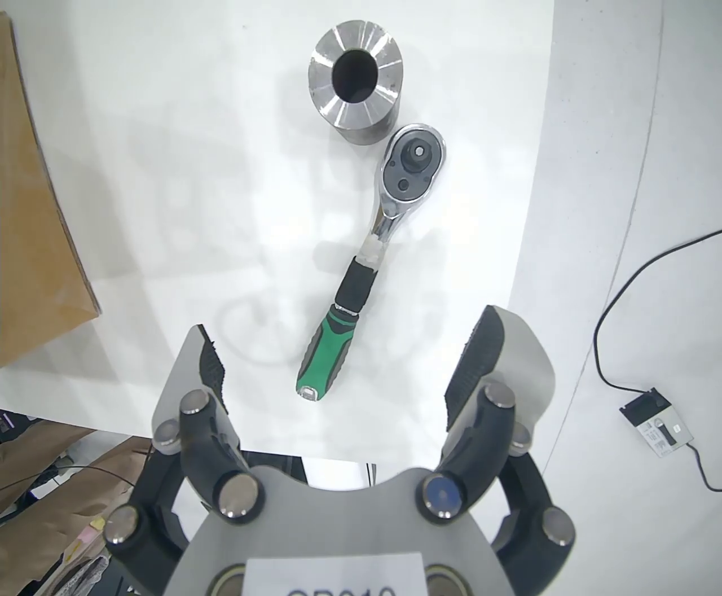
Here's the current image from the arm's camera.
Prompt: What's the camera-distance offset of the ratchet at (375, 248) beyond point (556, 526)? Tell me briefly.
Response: My estimate is 0.106 m.

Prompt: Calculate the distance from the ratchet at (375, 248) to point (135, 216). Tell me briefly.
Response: About 0.184 m.

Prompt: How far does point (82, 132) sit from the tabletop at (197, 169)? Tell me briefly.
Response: Roughly 0.094 m in a straight line.

